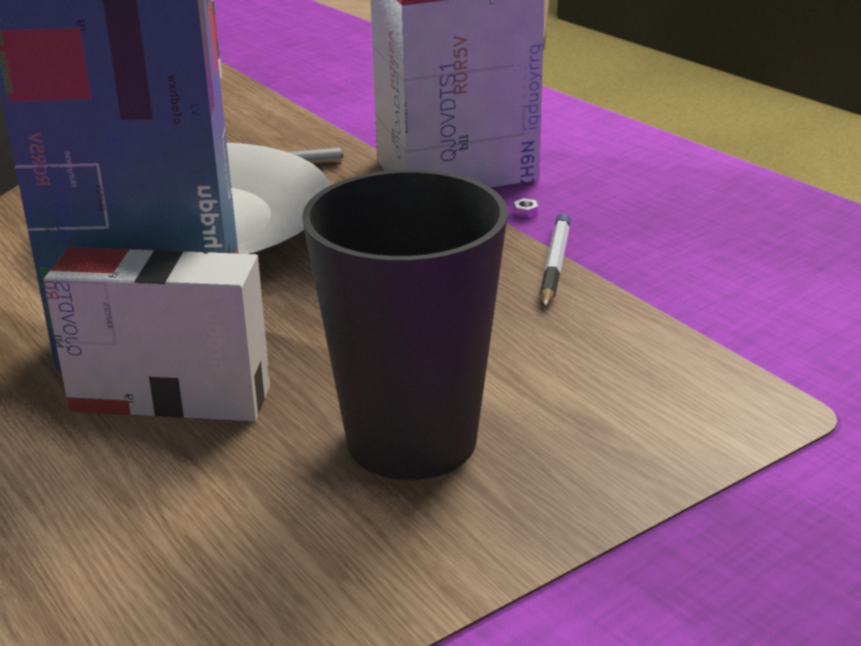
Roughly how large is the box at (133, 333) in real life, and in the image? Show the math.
Physical span ≈ 9.3 cm
Edges: (53, 330), (265, 338)
Span in the image = √((265 - 53)² + (338 - 330)²) = 212 px
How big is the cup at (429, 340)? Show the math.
Physical span ≈ 12.9 cm
Edges: (395, 170), (455, 469)
Span in the image = √((455 - 395)² + (469 - 170)²) = 305 px
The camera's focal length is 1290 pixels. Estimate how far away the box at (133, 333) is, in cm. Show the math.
Depth = focal length × physical span / span in the image = 1290 × 9.3 / 212 = 56.6 cm
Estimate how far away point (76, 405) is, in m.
0.59
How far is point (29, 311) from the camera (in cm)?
67.2
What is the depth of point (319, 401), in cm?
59.6
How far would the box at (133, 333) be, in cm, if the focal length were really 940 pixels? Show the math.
Depth = focal length × physical span / span in the image = 940 × 9.3 / 212 = 41.2 cm
